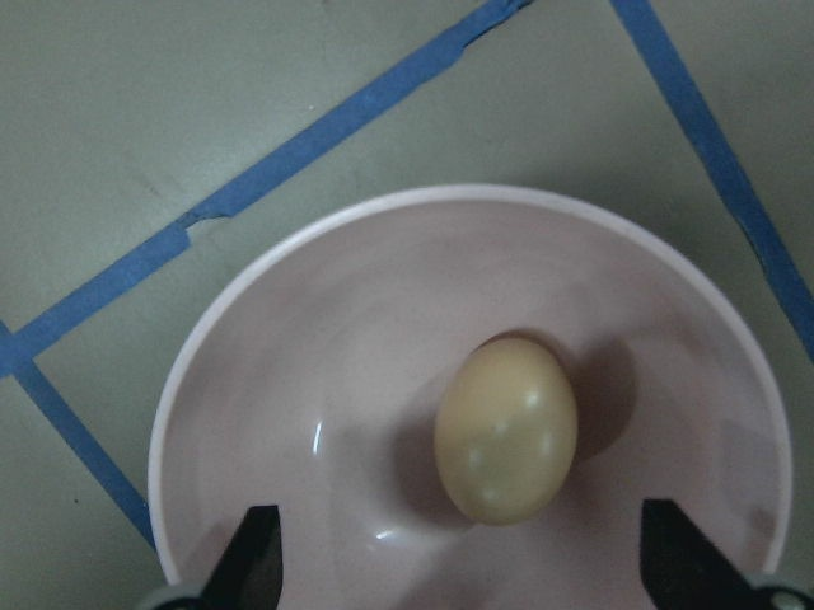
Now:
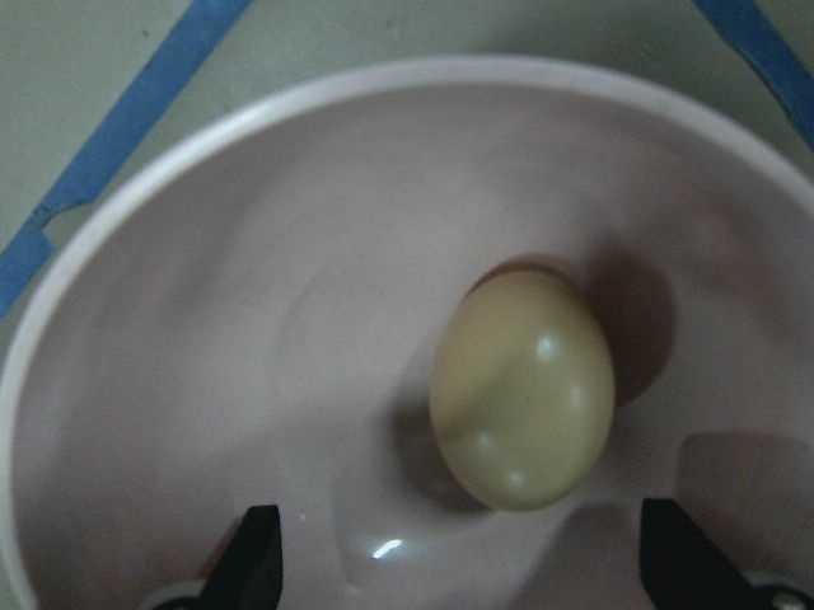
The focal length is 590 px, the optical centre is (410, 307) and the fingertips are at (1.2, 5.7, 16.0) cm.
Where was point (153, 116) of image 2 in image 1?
[298, 166]
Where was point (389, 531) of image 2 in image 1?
[381, 524]
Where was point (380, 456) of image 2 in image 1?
[386, 464]
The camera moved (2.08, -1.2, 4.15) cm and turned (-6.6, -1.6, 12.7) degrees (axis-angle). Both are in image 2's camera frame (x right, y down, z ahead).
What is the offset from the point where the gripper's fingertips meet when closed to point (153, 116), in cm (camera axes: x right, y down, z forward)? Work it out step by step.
Match in image 1: (298, 166)
Lens distortion: small
Corrected for the turn = (298, 166) rotated by (6.6, 1.6, -12.7) degrees = (275, 121)
Shift in x = 275 − 153 = 122 px
Pixels from centre = 275 − 410 = -135 px
Depth = (focal length × move right − pixels from centre × move ahead) ÷ shift = (590 × 2.08 − (-135) × 4.15) ÷ 122 = (1227.2 − (-560.25)) ÷ 122 = 1787.45 ÷ 122 = 14.7 cm
Right of the camera = (x − centre x) × depth ÷ focal length = (153 − 410) × 14.7 ÷ 590 = -6.4 cm
Down from the camera = (y − centre y) × depth ÷ focal length = (116 − 307) × 14.7 ÷ 590 = -4.8 cm
From the fingertips = (right, down, depth) − fingertips = (-6.4, -4.8, 14.7) − (1.2, 5.7, 16.0) = (-7.6, -10.5, -1.3) cm
Between the fingers? no
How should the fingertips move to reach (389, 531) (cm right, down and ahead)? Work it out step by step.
Match in image 1: (381, 524)
Lens distortion: small
Corrected for the turn = (381, 524) rotated by (6.6, 1.6, -12.7) degrees = (437, 449)
Shift in y = 449 − 531 = -82 px
Pixels from centre = 449 − 307 = 142 px
Depth = (focal length × move down − pixels from centre × move ahead) ÷ shift = (590 × (-1.2) − 142 × 4.15) ÷ (-82) = (-708 − 589.3) ÷ (-82) = -1297.3 ÷ (-82) = 15.8 cm
Right of the camera = (x − centre x) × depth ÷ focal length = (389 − 410) × 15.8 ÷ 590 = -0.6 cm
Down from the camera = (y − centre y) × depth ÷ focal length = (531 − 307) × 15.8 ÷ 590 = 6.0 cm
From the fingertips = (right, down, depth) − fingertips = (-0.6, 6.0, 15.8) − (1.2, 5.7, 16.0) = (-1.8, 0.3, -0.2) cm
Between the fingers? yes
